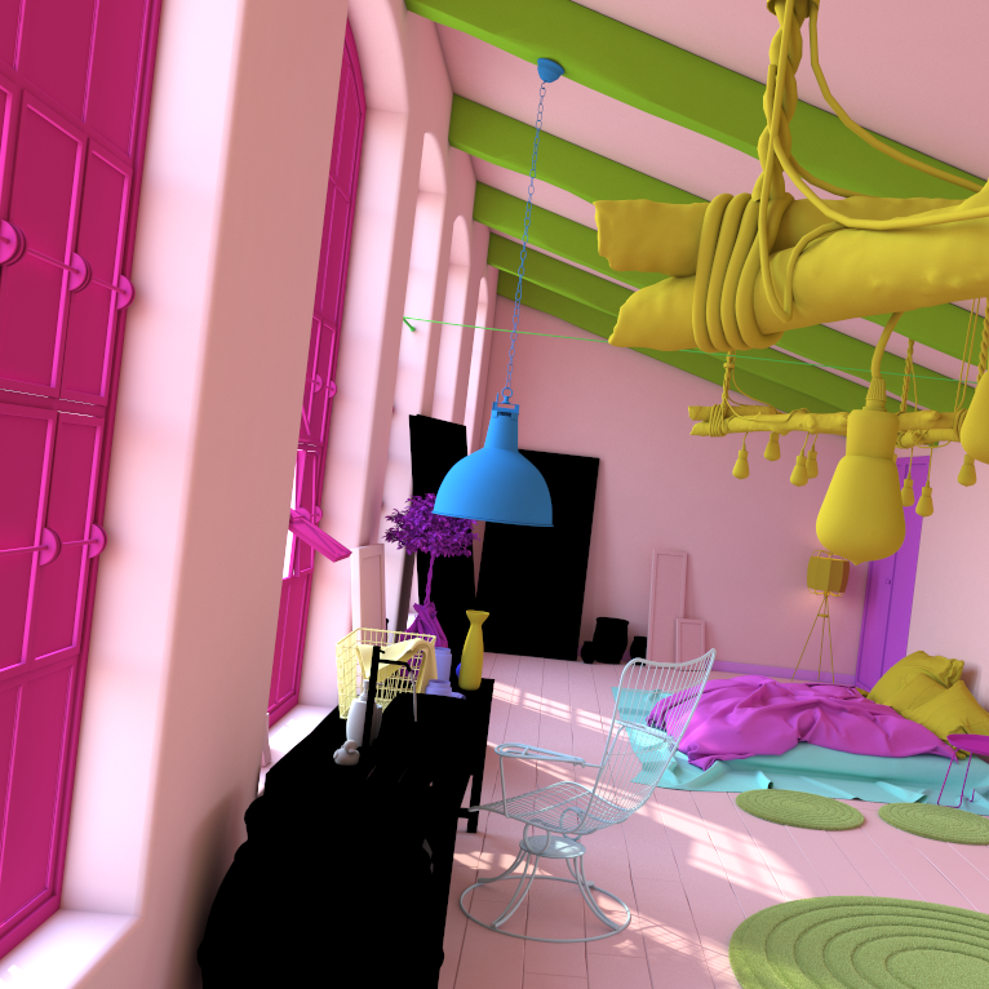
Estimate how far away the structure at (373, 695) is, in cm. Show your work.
Endpoints: (380, 646), (369, 747)
True span ≈ 38.2 cm
Apparent span = sqrt((380 - 369)^2 + (747 - 646)^2) = 102 px
Focal length ≈ 1140 px
Depth = focal length * true span / apparent span = 1140 * 38.2 / 102 = 426.9 cm
